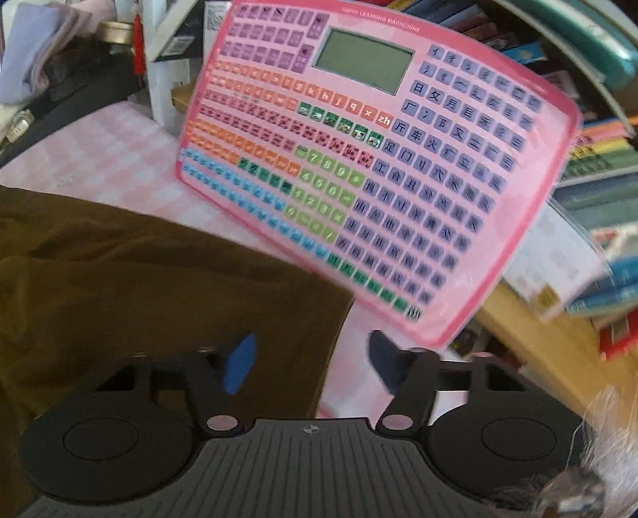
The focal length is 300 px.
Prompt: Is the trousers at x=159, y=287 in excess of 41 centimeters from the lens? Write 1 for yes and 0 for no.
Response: 0

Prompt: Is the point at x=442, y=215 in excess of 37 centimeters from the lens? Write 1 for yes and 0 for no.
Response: 0

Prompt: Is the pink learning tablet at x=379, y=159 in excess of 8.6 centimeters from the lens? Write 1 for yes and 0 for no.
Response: 1

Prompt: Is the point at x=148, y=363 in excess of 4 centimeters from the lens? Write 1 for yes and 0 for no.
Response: 1

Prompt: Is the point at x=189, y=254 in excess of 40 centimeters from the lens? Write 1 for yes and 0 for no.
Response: 0

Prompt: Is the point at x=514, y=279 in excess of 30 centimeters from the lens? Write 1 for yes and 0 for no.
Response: 0

